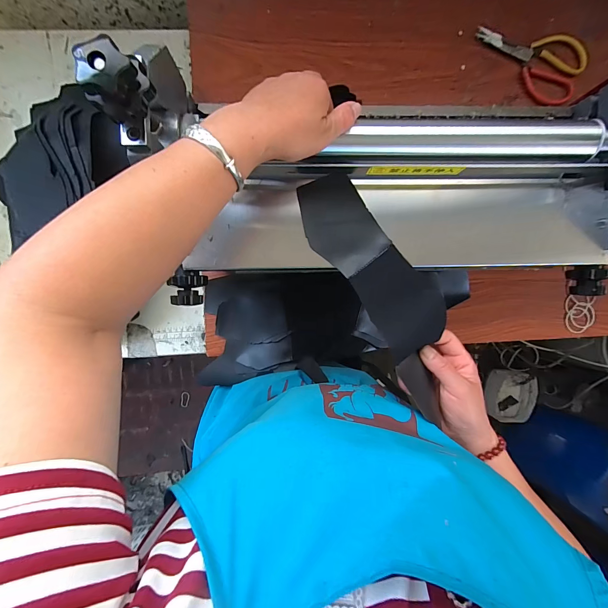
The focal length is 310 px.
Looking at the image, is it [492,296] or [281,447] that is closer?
[281,447]

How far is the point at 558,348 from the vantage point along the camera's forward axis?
1.059 meters

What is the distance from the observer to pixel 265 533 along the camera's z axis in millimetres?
153

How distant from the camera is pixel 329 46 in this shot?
0.531 metres

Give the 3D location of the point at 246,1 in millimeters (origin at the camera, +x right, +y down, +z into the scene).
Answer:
(-93, -490, 510)

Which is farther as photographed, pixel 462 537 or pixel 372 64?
pixel 372 64

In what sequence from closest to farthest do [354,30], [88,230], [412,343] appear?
1. [88,230]
2. [412,343]
3. [354,30]

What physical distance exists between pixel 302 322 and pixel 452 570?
1.340ft

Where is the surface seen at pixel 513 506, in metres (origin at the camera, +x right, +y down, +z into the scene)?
(0.137, 0.132, 0.206)

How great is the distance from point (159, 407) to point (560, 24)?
151.7 centimetres

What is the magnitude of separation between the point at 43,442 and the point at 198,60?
1.959 feet

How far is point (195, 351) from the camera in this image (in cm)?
54.9

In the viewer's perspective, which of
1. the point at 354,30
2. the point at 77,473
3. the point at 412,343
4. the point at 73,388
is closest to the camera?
the point at 77,473

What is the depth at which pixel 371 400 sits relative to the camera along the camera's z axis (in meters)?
0.309

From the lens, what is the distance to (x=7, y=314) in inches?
6.62

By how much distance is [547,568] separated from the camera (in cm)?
17.3

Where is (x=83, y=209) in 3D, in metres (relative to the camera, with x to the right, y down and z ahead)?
(-0.135, -0.058, 0.192)

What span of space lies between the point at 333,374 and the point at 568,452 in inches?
43.36

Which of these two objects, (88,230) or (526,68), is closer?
(88,230)

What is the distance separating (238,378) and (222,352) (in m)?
0.054

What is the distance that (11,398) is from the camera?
0.148 meters

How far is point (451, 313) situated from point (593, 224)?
0.232 m

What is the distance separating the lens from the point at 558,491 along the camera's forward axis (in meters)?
1.066
